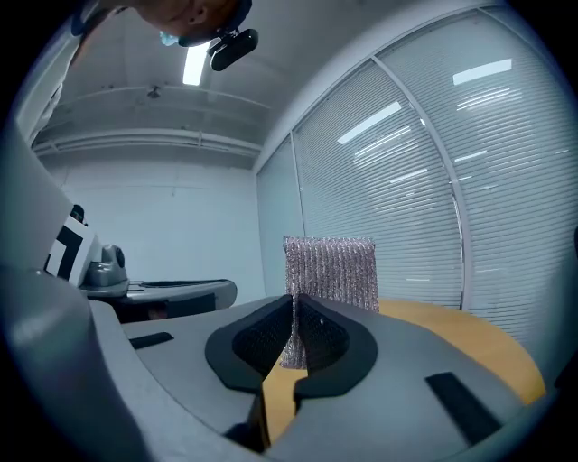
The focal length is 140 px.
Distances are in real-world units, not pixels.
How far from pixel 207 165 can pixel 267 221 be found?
1411mm

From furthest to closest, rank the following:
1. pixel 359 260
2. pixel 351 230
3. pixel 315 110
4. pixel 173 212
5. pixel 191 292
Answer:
1. pixel 173 212
2. pixel 315 110
3. pixel 351 230
4. pixel 359 260
5. pixel 191 292

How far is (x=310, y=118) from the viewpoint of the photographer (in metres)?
1.076

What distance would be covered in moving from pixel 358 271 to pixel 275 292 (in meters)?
1.791

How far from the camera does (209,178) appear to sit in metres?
1.860

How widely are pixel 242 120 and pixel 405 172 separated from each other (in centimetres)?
248.2

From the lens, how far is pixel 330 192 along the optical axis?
0.947 meters

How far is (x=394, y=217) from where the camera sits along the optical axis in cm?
60.2

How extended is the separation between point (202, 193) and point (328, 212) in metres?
1.869

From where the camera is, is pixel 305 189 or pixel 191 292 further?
pixel 305 189

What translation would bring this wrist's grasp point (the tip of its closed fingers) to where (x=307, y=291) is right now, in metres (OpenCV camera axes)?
(0.018, -0.003, 0.002)

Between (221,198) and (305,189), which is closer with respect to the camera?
(305,189)

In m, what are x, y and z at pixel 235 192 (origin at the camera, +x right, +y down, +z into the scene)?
(-0.941, -0.613, 2.021)

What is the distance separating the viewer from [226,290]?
0.371ft

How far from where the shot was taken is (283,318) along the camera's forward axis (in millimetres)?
88

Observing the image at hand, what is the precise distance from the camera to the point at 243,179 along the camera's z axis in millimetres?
2127

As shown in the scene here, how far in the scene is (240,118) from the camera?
5.856 feet

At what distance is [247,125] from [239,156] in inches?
22.60

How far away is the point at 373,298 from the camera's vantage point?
110 mm

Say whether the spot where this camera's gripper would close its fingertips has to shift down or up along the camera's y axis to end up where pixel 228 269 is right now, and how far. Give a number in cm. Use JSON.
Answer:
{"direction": "down", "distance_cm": 50.0}

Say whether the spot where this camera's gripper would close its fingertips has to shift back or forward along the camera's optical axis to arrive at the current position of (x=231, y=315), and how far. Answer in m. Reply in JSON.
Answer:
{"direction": "back", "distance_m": 0.041}

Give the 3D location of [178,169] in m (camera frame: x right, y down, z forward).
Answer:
(-1.794, -0.959, 1.620)

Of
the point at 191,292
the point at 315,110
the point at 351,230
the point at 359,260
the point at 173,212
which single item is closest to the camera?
the point at 191,292

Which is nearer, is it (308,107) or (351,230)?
(351,230)

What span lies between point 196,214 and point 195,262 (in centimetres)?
68.0

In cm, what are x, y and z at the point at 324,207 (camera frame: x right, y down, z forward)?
(22.5, -17.2, 99.2)

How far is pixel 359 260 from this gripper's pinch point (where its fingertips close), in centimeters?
7.4
